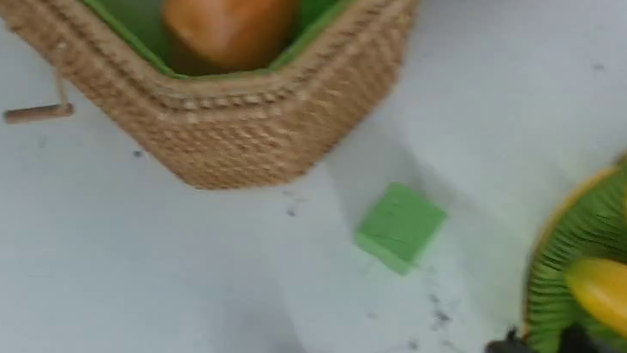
What's the distance to the surface at (313, 60) from the camera position? (in millimetres) Tell me briefly.
=> From the viewpoint of this photo, the surface at (313, 60) is 337 mm away.
What's the distance to the surface at (343, 246) from the camera position? (in millimetres) Tell me briefly.
=> From the viewpoint of this photo, the surface at (343, 246) is 452 mm away.
What's the distance to the surface at (86, 119) from the camera position? (in millimetres) Tell me briefly.
=> From the viewpoint of this photo, the surface at (86, 119) is 483 mm away.
What's the distance to the surface at (625, 68) from the camera position? (in millimetres) Tell me briefly.
=> From the viewpoint of this photo, the surface at (625, 68) is 476 mm away.
What's the distance to the surface at (590, 49) from the camera position? (in millimetres) Tell me briefly.
=> From the viewpoint of this photo, the surface at (590, 49) is 481 mm away.
What's the distance to the surface at (218, 156) from the camera position? (in millimetres) Tell me briefly.
=> From the viewpoint of this photo, the surface at (218, 156) is 386 mm away.
Would the surface at (292, 113) be more than 500 mm from the camera in this shot?
=> No
